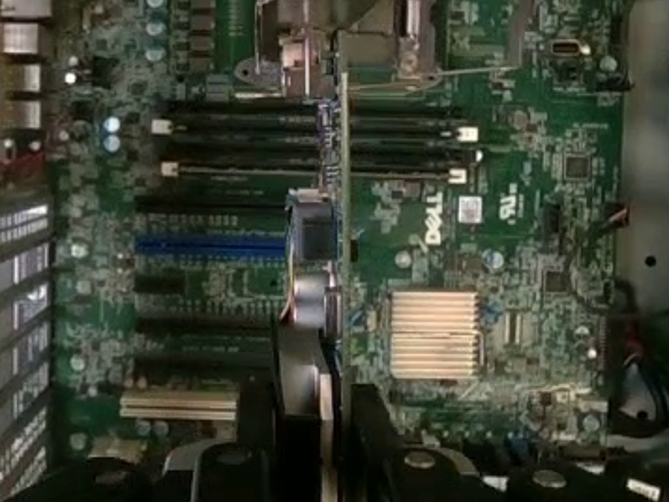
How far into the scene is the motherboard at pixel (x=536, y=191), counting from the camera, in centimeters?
Approx. 37.9 centimeters
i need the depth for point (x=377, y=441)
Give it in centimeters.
Approx. 12.1 centimeters
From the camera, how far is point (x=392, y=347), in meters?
Approx. 0.381 meters
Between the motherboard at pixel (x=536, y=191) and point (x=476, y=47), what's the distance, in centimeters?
Approx. 7.8 centimeters
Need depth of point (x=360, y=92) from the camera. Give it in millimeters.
Approx. 363 millimeters
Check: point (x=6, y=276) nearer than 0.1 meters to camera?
No
